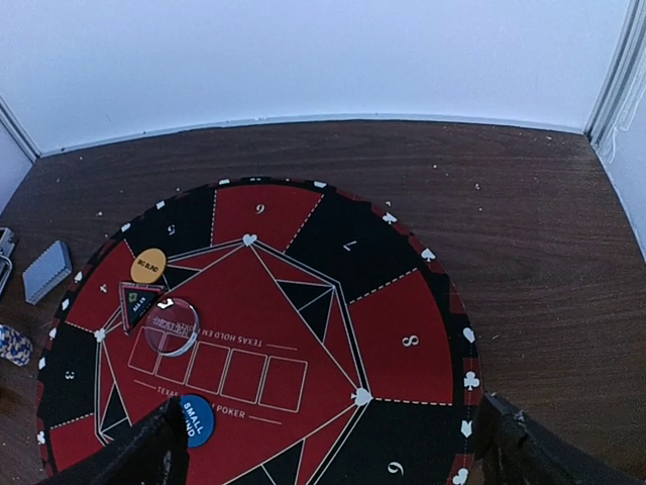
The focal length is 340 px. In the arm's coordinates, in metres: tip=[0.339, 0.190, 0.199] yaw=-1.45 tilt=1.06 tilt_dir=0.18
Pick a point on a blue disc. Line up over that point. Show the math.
Blue disc: pixel (198, 411)
Where the gripper would land: (361, 447)
Gap right in the picture ~ -0.142 m
Gap up in the picture ~ 0.026 m
Picture right, in the arm's axes = (cos(yaw), sin(yaw)) = (cos(-1.45), sin(-1.45)) = (0.121, -0.993)
Picture up, in the arm's axes = (-sin(yaw), cos(yaw)) = (0.993, 0.121)
Move = gap right * picture right + gap up * picture up = -0.142 * (0.121, -0.993) + 0.026 * (0.993, 0.121) = (0.009, 0.144) m
New position = tip + move = (0.339, 0.190) + (0.009, 0.144) = (0.348, 0.334) m
Length of the move = sqrt(0.009**2 + 0.144**2) = 0.144 m
Lined up before moving (within 0.02 m)? 0.144 >= 0.02, so no
